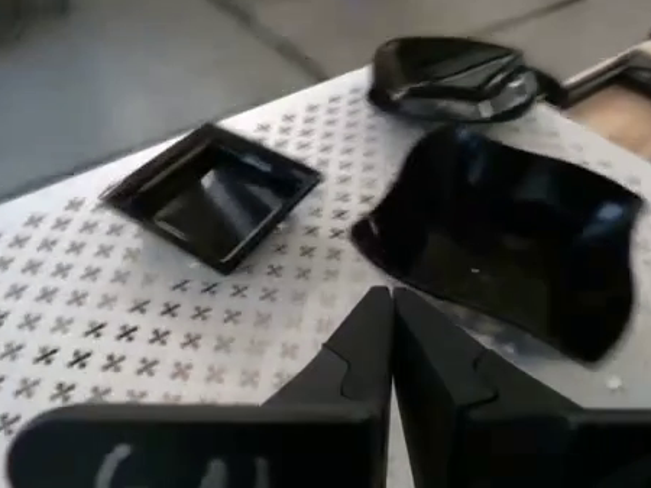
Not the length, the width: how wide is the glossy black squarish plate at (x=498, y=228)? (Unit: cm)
Somewhere near 9.1 cm.
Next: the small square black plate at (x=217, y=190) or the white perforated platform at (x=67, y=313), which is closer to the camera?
That's the white perforated platform.
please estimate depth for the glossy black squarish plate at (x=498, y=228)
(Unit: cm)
Estimated at 20.2 cm.
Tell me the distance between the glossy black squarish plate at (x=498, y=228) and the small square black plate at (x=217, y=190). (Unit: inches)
Just about 4.8 in.
